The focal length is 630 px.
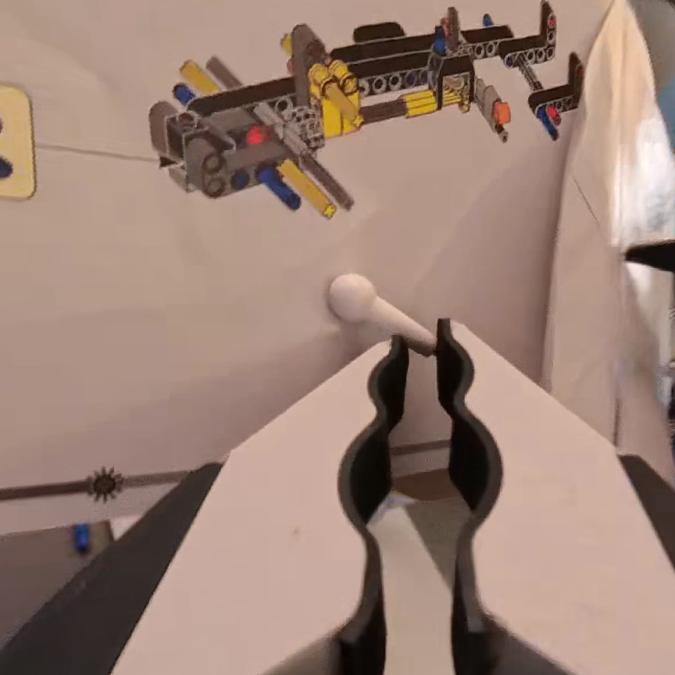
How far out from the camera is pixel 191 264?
133 mm

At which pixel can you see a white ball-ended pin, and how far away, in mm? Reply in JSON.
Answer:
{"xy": [355, 298], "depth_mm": 145}

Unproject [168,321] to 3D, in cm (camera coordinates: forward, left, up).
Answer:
(13.0, 3.2, 0.2)

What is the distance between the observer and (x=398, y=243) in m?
0.16

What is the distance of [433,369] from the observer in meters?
0.16

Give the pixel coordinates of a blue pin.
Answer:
[82,536]

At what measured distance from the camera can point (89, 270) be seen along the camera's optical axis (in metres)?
0.12

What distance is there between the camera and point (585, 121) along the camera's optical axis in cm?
19.9

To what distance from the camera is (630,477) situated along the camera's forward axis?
0.09 meters

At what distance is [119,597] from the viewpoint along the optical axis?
75 mm

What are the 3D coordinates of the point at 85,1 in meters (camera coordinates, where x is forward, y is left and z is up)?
(0.128, 0.044, 0.059)

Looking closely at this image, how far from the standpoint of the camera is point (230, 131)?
0.457ft
